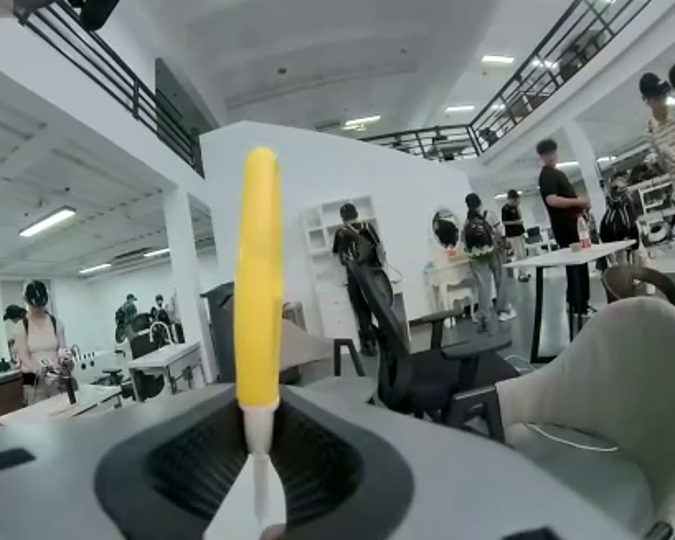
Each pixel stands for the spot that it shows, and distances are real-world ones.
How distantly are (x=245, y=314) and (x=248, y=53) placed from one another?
19.195 feet

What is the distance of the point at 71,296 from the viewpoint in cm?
379.7

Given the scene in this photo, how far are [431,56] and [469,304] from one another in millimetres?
5460

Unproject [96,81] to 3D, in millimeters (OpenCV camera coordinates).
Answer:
(-2016, -1743, 1207)

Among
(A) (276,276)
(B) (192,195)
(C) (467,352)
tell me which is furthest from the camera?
(B) (192,195)

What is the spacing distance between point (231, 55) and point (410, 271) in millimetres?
5080

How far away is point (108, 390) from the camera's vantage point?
108.4 cm

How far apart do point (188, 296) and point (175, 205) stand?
1155 millimetres

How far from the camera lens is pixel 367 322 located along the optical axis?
2715mm

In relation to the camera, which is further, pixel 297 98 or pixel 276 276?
pixel 297 98

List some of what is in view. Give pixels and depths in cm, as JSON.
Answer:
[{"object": "yellow brush", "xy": [258, 278], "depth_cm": 7.3}]

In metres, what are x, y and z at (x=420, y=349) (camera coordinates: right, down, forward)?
(0.885, 0.820, 2.632)

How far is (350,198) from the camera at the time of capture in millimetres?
3331

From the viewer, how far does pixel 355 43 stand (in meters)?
4.317

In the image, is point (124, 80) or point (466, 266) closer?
point (124, 80)

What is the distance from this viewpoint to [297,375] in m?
2.305

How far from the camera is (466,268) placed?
3210 mm

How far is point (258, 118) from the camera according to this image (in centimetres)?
570.4
